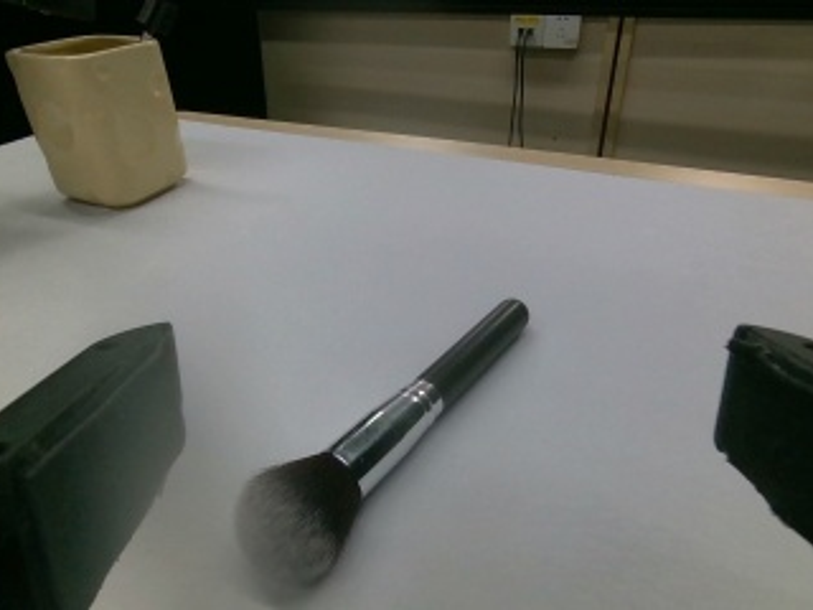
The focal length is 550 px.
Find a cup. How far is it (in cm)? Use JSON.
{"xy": [102, 120], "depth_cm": 37.6}
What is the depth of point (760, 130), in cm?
131.6
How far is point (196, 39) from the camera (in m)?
1.254
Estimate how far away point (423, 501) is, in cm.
19.1
